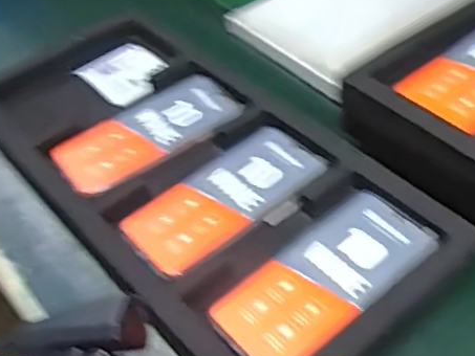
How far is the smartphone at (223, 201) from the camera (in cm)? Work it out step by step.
Edge pixels: (141, 255), (302, 145)
Actual size across the line of sight ≈ 16.7 cm
Apparent size = √((302 - 141)² + (255 - 145)²) = 195 px
Focal length ≈ 590 px
Depth = focal length · actual size / apparent size = 590 · 16.7 / 195 = 50.5 cm
